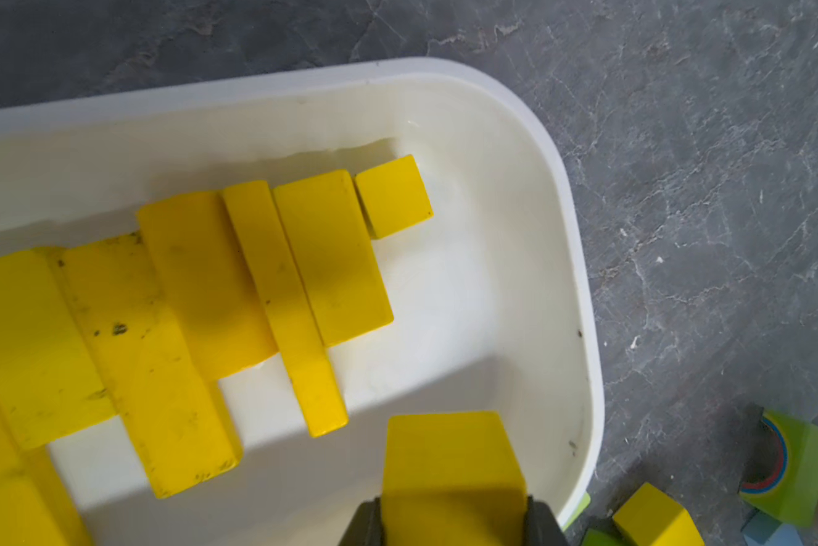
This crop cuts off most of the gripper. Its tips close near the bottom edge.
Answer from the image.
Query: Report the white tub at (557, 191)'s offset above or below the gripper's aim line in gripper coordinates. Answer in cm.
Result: 5.4 up
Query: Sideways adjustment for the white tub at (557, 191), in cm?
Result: 3.7 to the right
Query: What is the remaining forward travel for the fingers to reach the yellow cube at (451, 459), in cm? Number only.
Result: 0.6
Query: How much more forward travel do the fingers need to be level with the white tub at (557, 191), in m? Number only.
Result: 0.079
